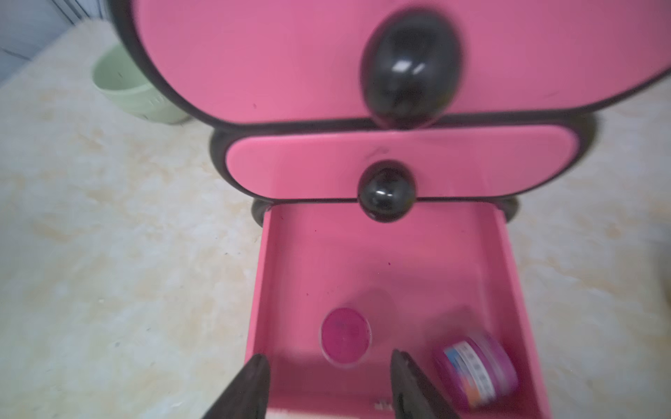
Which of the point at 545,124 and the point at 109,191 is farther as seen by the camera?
the point at 109,191

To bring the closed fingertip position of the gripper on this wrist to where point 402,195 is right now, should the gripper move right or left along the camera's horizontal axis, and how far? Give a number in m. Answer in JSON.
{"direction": "right", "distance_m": 0.031}

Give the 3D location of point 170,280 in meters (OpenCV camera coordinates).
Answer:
(-0.140, 0.049, 0.205)

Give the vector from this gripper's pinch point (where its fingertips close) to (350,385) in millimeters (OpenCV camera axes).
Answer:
(12, 51, 61)

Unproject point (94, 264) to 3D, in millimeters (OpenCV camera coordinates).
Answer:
(-222, 38, 220)

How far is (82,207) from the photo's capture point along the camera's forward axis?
249mm

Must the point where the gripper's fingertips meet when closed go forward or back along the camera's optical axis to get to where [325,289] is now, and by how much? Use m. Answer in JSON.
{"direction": "forward", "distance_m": 0.085}

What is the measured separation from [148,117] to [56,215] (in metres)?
0.135

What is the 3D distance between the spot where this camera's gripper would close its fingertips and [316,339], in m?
0.080

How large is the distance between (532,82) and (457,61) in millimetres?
34

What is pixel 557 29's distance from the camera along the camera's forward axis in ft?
0.212

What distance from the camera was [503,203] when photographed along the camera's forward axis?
0.150 meters

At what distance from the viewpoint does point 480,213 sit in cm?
17.5

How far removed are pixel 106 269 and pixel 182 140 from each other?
146 millimetres

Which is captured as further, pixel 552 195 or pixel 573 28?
pixel 552 195

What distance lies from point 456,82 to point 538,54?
0.091 ft

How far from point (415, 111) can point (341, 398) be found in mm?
161

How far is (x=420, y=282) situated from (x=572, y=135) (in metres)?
0.115

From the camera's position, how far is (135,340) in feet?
0.616

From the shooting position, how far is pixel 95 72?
24.4 cm

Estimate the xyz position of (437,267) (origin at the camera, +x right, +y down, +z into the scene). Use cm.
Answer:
(8.0, 3.3, 17.8)

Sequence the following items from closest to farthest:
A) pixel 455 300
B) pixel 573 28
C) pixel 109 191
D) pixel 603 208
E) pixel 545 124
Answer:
1. pixel 573 28
2. pixel 545 124
3. pixel 455 300
4. pixel 603 208
5. pixel 109 191

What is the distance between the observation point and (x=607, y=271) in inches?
6.87

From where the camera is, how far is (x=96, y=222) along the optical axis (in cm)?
23.9

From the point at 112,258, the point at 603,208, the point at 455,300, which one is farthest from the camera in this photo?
the point at 112,258

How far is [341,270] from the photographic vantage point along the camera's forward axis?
18.5 cm

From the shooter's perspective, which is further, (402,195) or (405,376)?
(402,195)
